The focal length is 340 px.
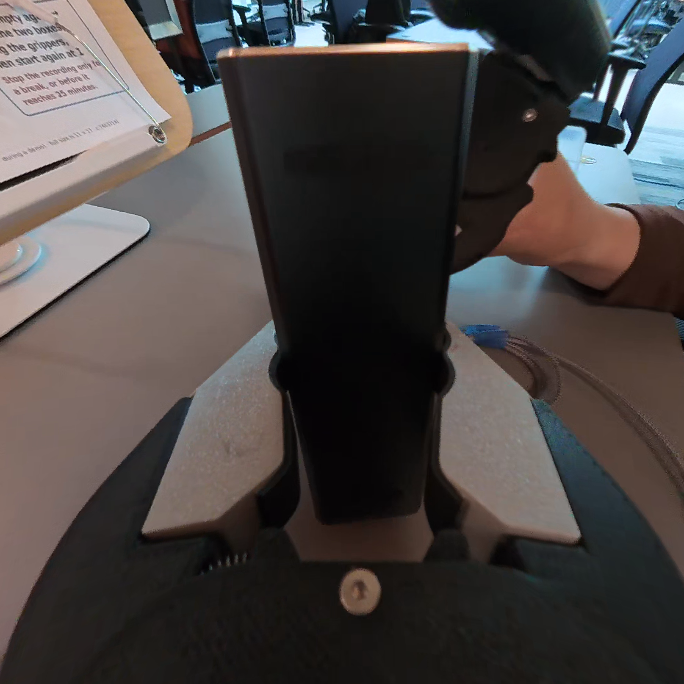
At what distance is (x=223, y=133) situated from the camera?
53.7 centimetres

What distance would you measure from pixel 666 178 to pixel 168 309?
336.7cm

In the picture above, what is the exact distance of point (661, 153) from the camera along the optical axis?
261.9 cm

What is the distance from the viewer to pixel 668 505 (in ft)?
0.548

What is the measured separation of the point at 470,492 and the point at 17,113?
0.307m

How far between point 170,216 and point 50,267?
11.5 centimetres

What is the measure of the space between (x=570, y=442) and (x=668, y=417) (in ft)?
0.669

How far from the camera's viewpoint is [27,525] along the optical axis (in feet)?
0.557

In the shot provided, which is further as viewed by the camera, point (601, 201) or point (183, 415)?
point (601, 201)

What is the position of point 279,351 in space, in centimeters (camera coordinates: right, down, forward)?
(-1.9, 0.4, 10.9)

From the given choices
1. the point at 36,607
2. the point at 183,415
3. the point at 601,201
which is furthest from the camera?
the point at 601,201

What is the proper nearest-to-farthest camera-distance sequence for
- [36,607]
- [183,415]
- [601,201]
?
[36,607] < [183,415] < [601,201]

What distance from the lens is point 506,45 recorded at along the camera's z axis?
0.114 metres

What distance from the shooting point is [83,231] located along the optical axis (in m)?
0.340

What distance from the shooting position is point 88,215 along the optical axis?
0.360m

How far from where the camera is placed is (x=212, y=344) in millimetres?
248

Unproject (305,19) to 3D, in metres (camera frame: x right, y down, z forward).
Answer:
(-0.465, -4.316, 4.801)

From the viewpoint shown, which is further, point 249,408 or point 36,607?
point 249,408

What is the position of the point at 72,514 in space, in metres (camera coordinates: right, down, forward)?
(-0.131, 0.085, 0.173)

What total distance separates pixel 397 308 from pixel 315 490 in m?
0.087

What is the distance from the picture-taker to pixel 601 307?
0.905ft

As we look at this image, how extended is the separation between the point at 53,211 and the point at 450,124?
0.248m
